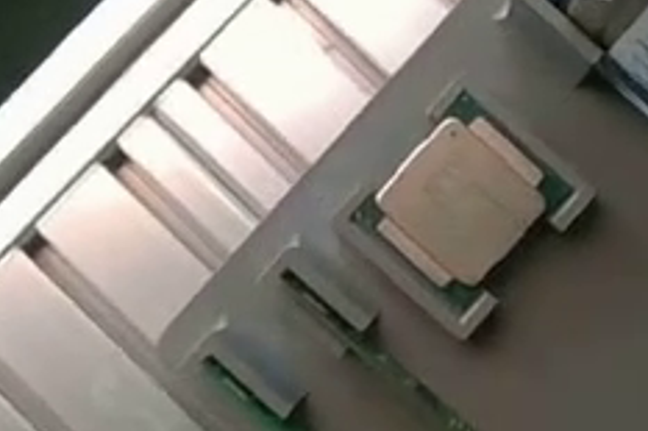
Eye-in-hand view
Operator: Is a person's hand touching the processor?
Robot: No, no hand is visible.
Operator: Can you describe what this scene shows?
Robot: A computer processor with a silver metal lid and a green circuit board sits in a grey holder on a grey surface. Nearby, thin green circuit boards are held upright in grey slotted holders. A row of shiny, pale metallic pieces lies along the left side.
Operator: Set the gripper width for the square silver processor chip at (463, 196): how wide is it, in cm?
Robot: 5.0 cm or so.
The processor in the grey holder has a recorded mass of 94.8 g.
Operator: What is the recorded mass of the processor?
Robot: 94.8 g
